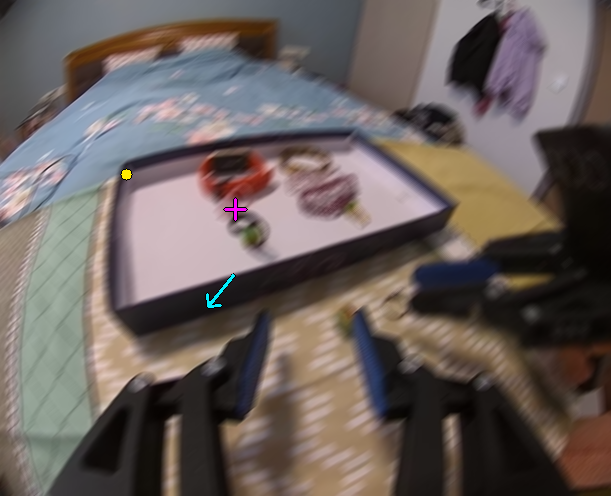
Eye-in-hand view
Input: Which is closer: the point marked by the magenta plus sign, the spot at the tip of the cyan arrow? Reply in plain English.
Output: The spot at the tip of the cyan arrow is closest.
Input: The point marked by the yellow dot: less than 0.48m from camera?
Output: yes
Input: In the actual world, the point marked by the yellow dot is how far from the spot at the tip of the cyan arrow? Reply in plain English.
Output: Roughly 0.187m in a straight line.
